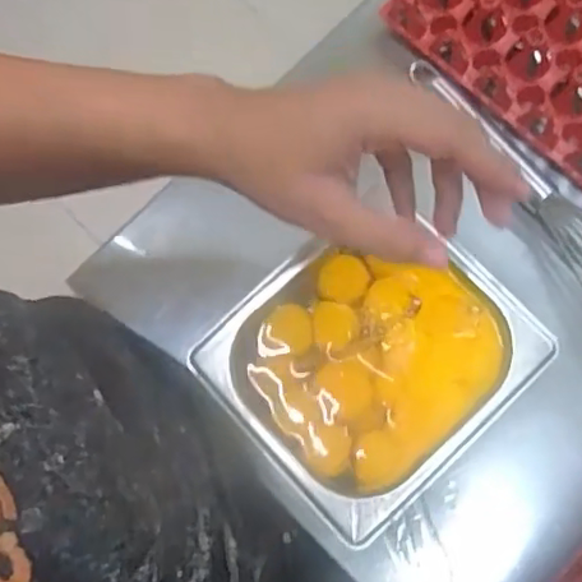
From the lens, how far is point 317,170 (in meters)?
0.332

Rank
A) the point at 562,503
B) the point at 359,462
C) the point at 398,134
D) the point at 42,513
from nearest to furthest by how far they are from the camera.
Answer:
the point at 42,513 < the point at 398,134 < the point at 359,462 < the point at 562,503

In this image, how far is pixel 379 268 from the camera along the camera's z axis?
0.469 metres

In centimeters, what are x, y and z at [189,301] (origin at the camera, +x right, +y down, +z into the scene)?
(-7.5, 0.8, 57.1)

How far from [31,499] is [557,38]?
1.658ft

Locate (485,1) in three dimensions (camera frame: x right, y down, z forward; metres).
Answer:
(0.150, -0.222, 0.542)

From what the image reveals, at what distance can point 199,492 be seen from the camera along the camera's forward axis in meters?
0.421

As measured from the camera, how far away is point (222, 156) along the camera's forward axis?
34.8 centimetres

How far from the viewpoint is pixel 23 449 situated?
287mm

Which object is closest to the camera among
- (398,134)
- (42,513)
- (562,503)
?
(42,513)

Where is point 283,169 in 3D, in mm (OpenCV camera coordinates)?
(-2, -56, 338)

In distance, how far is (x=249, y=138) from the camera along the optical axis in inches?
13.42

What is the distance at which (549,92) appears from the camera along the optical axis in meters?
0.552

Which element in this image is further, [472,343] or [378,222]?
[472,343]

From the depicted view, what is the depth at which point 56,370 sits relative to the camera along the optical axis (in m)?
0.318

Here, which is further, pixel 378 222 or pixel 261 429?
pixel 261 429

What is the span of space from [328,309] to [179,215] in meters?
0.176

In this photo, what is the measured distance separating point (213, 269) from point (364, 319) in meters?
0.156

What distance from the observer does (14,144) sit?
368 millimetres

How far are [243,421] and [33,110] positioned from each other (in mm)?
213

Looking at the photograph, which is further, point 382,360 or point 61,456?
point 382,360

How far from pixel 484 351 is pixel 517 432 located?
0.115 m

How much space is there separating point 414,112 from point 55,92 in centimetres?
17.2
